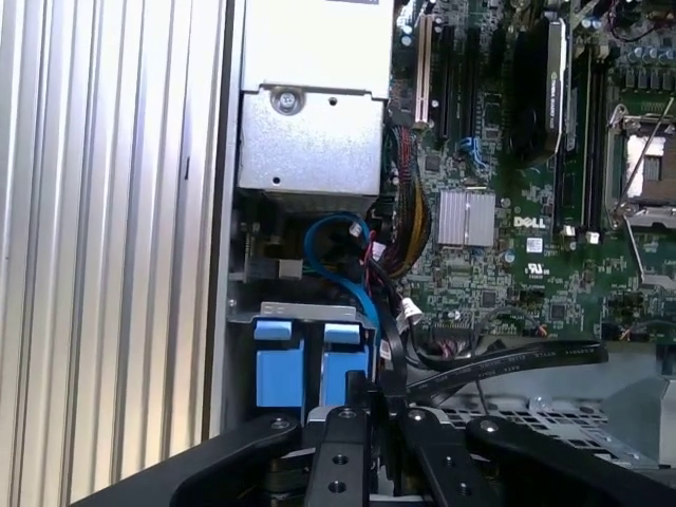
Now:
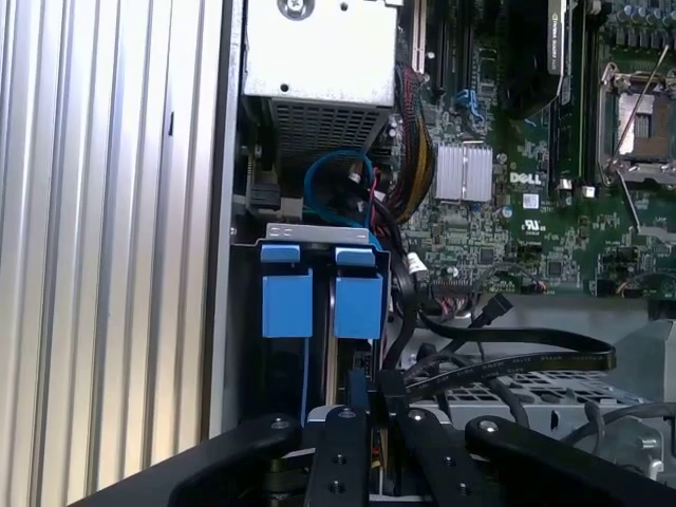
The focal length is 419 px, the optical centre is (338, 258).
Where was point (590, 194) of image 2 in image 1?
[594, 241]
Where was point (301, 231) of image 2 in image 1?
[293, 309]
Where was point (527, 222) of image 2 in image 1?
[530, 266]
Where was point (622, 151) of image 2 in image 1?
[630, 194]
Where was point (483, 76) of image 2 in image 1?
[487, 121]
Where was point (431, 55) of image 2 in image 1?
[435, 104]
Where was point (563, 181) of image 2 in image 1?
[566, 227]
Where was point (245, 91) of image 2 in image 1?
[240, 184]
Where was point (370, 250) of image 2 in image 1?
[356, 327]
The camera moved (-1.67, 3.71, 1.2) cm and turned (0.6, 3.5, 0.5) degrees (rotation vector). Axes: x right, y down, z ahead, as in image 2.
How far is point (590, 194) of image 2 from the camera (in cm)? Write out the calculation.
In image 1: (594, 241)
Lens distortion: small
Corrected for the turn = (594, 241) rotated by (-0.6, -3.5, -0.5) degrees = (560, 244)
Shift in y = 244 − 194 = 50 px
Pixels from centre = 244 − 258 = -14 px
Depth = (focal length × move down − pixels from centre × move ahead) ÷ shift = (419 × 3.71 − (-14) × 1.2) ÷ 50 = (1554.49 − (-16.8)) ÷ 50 = 1571.29 ÷ 50 = 31.4 cm
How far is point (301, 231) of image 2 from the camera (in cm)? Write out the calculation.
In image 1: (293, 309)
Lens distortion: small
Corrected for the turn = (293, 309) rotated by (-0.6, -3.5, -0.5) degrees = (267, 314)
Shift in y = 314 − 231 = 83 px
Pixels from centre = 314 − 258 = 56 px
Depth = (focal length × move down − pixels from centre × move ahead) ÷ shift = (419 × 3.71 − 56 × 1.2) ÷ 83 = (1554.49 − 67.2) ÷ 83 = 1487.29 ÷ 83 = 17.9 cm
